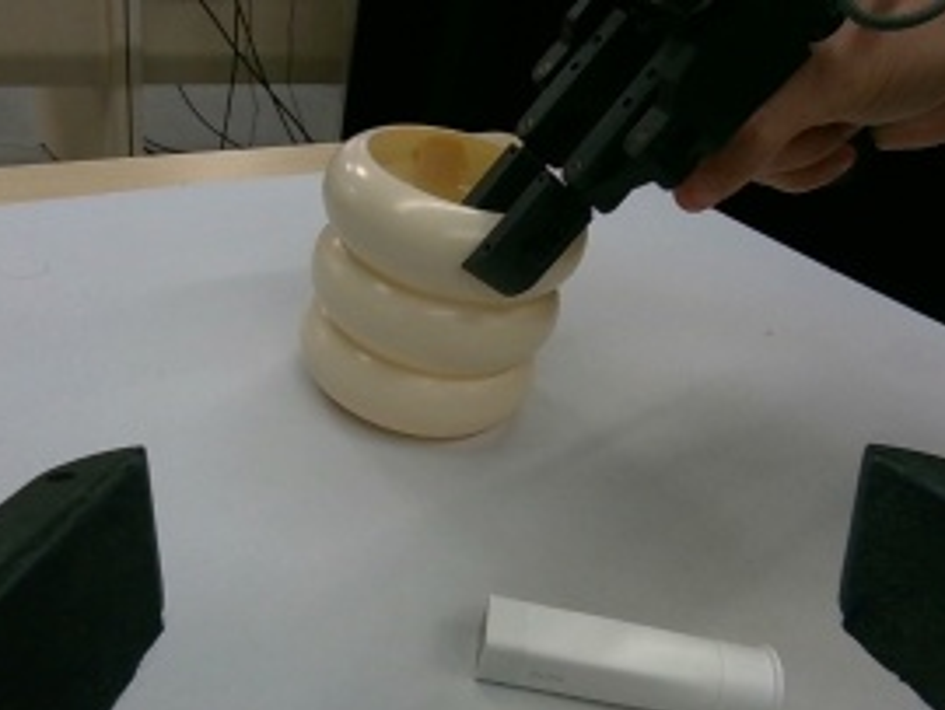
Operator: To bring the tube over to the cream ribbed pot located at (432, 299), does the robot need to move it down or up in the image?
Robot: up
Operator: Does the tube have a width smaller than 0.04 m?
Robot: yep
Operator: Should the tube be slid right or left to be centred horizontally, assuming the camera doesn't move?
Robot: left
